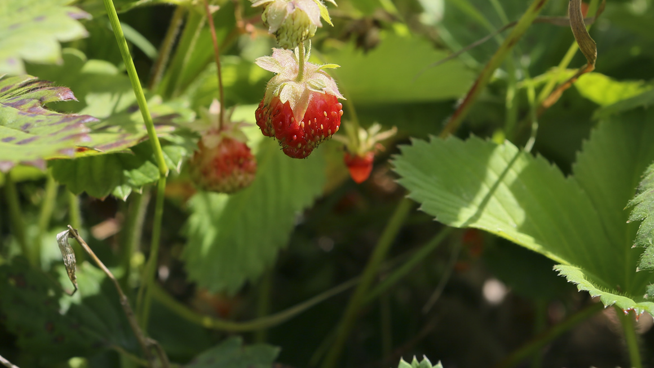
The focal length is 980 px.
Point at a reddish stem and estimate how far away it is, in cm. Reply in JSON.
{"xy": [217, 63], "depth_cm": 16.2}
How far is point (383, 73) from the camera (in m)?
0.204
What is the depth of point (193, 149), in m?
0.171
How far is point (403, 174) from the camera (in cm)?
16.7
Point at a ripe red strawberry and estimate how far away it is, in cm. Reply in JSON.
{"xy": [298, 103], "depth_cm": 14.9}
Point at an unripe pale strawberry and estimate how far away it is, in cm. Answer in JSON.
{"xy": [291, 14], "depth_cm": 13.9}
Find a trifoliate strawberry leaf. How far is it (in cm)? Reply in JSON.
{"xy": [553, 198], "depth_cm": 17.3}
